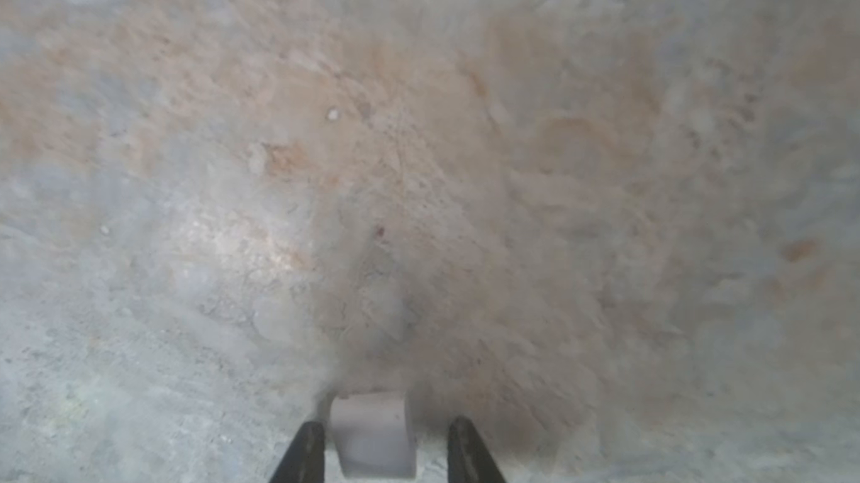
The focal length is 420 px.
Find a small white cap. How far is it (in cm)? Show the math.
Location: (374, 434)
Opposite edges: (370, 392), (370, 478)
Size in the image = 478 - 392 = 86 px
Actual size ≈ 1.9 cm
Depth = focal length · actual size / size in the image = 420 · 1.9 / 86 = 9.3 cm
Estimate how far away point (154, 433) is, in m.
0.105
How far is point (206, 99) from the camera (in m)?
0.077
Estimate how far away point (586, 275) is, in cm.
8.2
